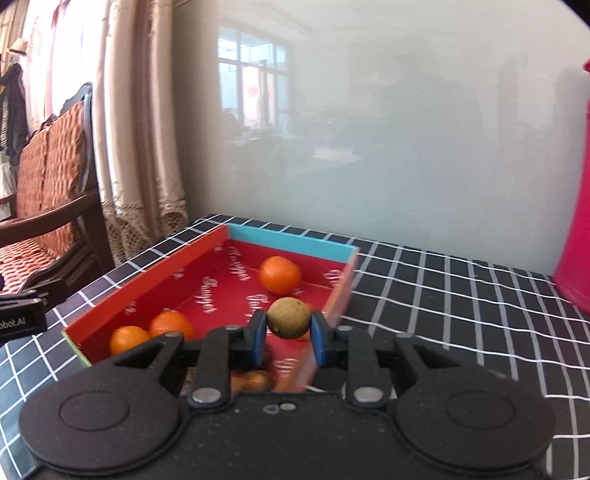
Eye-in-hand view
How far is the surface at (x=495, y=223) from the surface at (x=434, y=280)?
A. 173 millimetres
B. 378 millimetres
A
Farther one, the surface at (x=495, y=223) or the surface at (x=154, y=164)?
A. the surface at (x=154, y=164)
B. the surface at (x=495, y=223)
A
how far is it the surface at (x=302, y=312) to the surface at (x=89, y=279)
A. 734 millimetres
B. 1201 millimetres
A
Compute the depth of the surface at (x=405, y=40) in camera coordinates.
A. 308 millimetres
B. 525 millimetres
C. 181 millimetres
D. 893 millimetres
A
What is the depth value of the surface at (x=434, y=280)?
A. 326 millimetres
B. 192 millimetres
A
Relative to the camera, is the surface at (x=89, y=279) farther off than the surface at (x=464, y=128)?
A. Yes
B. No
A
From the camera, how far is the surface at (x=302, y=312)?
A. 32 millimetres
B. 131 millimetres
C. 65 millimetres
D. 265 millimetres
B
